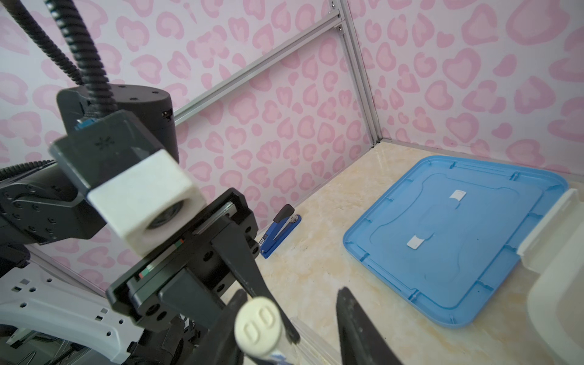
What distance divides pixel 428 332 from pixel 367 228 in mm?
204

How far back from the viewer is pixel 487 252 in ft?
1.061

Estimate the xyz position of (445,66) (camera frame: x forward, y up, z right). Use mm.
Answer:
(458, 246, 350)

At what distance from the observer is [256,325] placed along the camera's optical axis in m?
0.066

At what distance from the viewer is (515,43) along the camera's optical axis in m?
0.348

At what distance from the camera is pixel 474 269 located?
0.315 m

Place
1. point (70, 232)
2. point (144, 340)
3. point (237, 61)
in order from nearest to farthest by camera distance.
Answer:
point (70, 232) < point (144, 340) < point (237, 61)

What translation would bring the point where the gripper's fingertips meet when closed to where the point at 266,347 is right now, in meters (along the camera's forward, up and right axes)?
(-0.031, 0.003, -0.006)

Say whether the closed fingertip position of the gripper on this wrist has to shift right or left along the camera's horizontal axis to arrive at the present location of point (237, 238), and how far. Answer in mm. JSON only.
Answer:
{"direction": "left", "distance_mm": 36}

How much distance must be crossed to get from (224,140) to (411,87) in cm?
55.0

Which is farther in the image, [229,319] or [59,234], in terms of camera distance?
[59,234]

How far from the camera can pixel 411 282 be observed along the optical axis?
0.344m

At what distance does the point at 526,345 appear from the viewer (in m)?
0.241

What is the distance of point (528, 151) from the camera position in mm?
410

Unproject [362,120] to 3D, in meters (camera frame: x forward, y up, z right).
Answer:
(0.762, 0.217, 0.269)

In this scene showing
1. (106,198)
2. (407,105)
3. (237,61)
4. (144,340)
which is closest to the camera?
(106,198)

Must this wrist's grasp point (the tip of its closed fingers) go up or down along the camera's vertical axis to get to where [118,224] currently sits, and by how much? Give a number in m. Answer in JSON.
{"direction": "up", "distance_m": 0.037}

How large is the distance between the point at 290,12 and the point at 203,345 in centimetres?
71.0

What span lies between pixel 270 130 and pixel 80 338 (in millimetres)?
568

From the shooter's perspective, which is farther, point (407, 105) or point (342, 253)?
point (407, 105)

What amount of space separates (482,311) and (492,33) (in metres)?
0.437

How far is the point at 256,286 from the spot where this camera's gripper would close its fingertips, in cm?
4.1

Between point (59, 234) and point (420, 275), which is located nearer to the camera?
point (59, 234)

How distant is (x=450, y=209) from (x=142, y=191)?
1.645 feet

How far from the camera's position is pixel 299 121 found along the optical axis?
0.679 m

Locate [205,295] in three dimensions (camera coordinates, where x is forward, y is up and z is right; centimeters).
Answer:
(12.1, -6.3, -5.0)

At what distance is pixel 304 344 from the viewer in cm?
35.3
